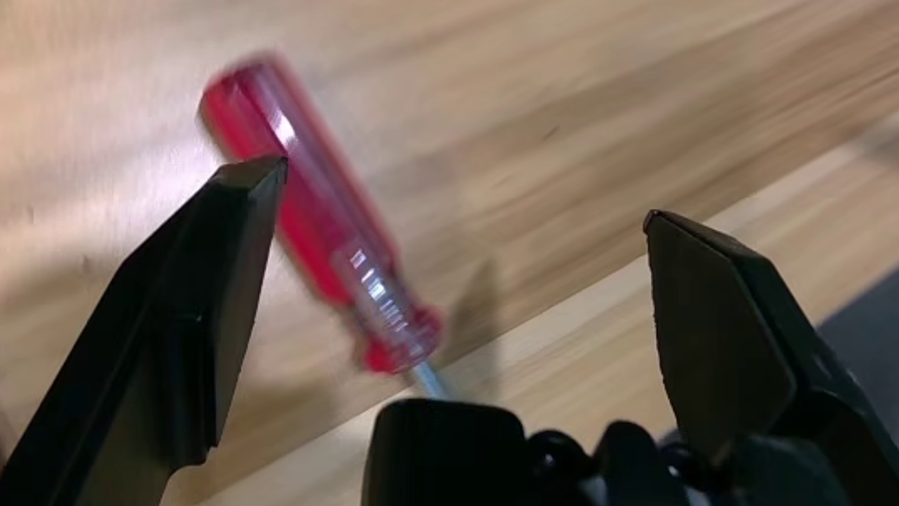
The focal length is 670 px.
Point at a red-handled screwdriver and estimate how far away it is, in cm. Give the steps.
Position in the image: (323, 220)
Endpoints: (228, 71), (419, 362)
Apparent size = √((419 - 228)² + (362 - 71)²) = 348 px
Real size ≈ 8.6 cm
Depth = focal length · real size / apparent size = 670 · 8.6 / 348 = 16.6 cm
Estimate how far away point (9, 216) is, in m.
0.156
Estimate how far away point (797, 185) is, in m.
0.223
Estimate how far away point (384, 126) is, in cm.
18.6
